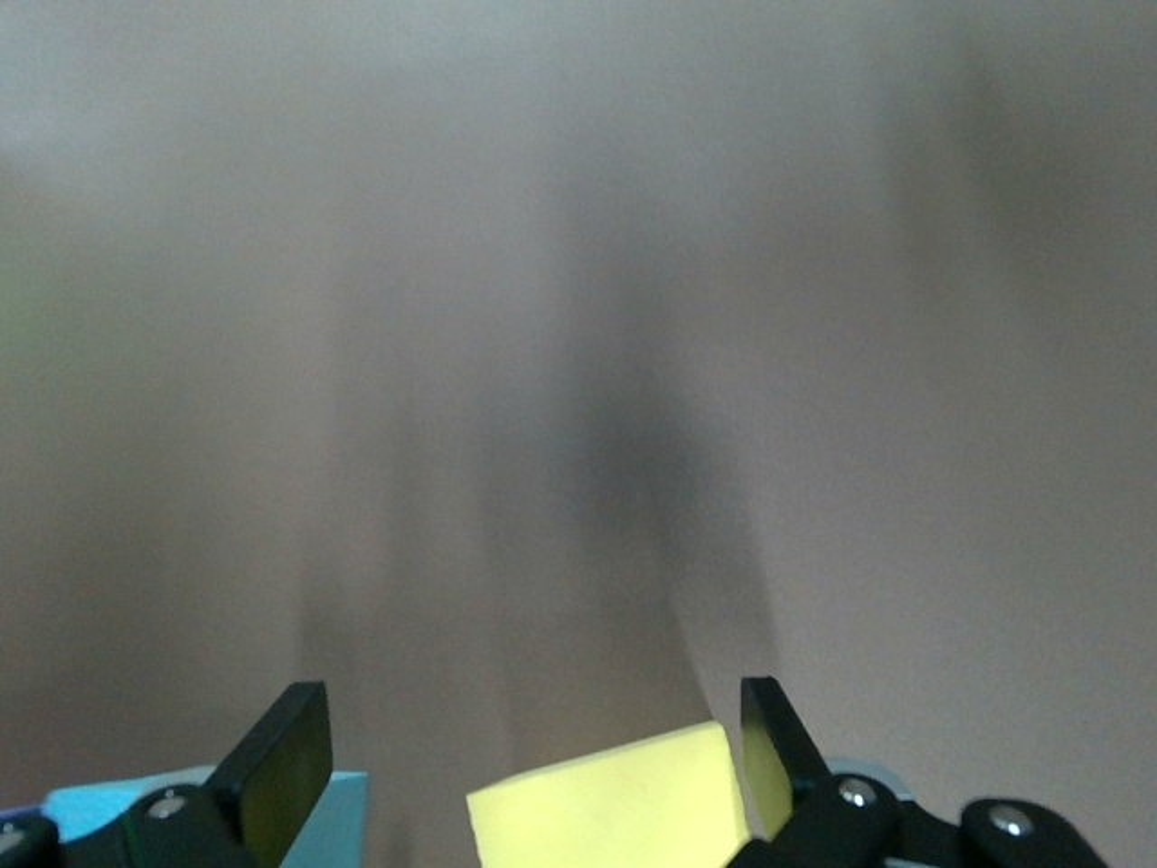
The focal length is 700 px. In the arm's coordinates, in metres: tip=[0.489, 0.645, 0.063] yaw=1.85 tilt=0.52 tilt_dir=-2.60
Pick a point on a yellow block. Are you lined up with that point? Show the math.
Yellow block: pixel (604, 807)
Going straight down, the gripper lands at: (580, 698)
Gap right in the image ≈ 0.013 m
Gap up in the image ≈ -0.026 m
Image right, in the arm's axes = (cos(yaw), sin(yaw)) = (cos(1.85), sin(1.85)) = (-0.276, 0.961)
Image up, in the arm's axes = (-sin(yaw), cos(yaw)) = (-0.961, -0.276)
Move = gap right × image right + gap up × image up = 0.013 × (-0.276, 0.961) + (-0.026) × (-0.961, -0.276) = (0.021, 0.020) m
Target = tip + move = (0.489, 0.645) + (0.021, 0.020) = (0.510, 0.665) m
Length of the move = √(0.021² + 0.020²) = 0.029 m
Lined up (within 0.02 m)? 0.029 ≥ 0.02, so no
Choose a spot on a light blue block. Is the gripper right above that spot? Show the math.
Light blue block: pixel (348, 834)
Going straight down, the gripper lands at: (580, 698)
Gap right in the image ≈ -0.072 m
Gap up in the image ≈ -0.039 m
Image right, in the arm's axes = (cos(yaw), sin(yaw)) = (cos(1.85), sin(1.85)) = (-0.276, 0.961)
Image up, in the arm's axes = (-sin(yaw), cos(yaw)) = (-0.961, -0.276)
Move = gap right × image right + gap up × image up = -0.072 × (-0.276, 0.961) + (-0.039) × (-0.961, -0.276) = (0.057, -0.058) m
Target = tip + move = (0.489, 0.645) + (0.057, -0.058) = (0.546, 0.587) m
Length of the move = √(0.057² + (-0.058)²) = 0.081 m
Lined up (within 0.02 m)? 0.081 ≥ 0.02, so no
